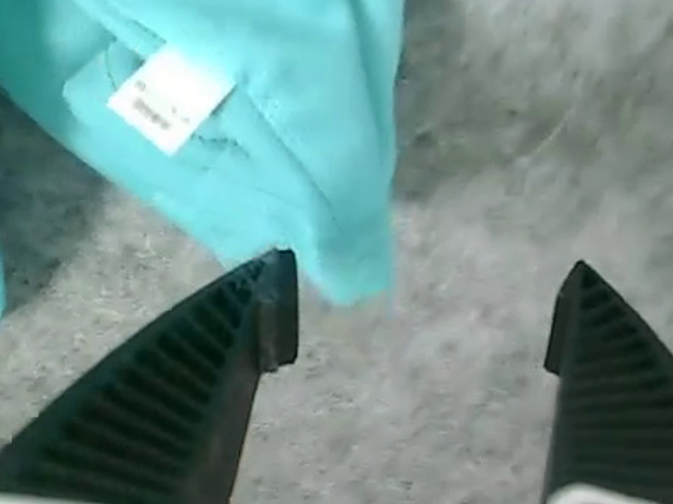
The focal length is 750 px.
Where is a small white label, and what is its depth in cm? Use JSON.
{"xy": [154, 102], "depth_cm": 14.7}
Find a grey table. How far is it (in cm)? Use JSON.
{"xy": [667, 2], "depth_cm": 16.9}
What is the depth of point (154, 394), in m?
0.096
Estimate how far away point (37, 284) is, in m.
0.201
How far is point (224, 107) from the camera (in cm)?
14.7
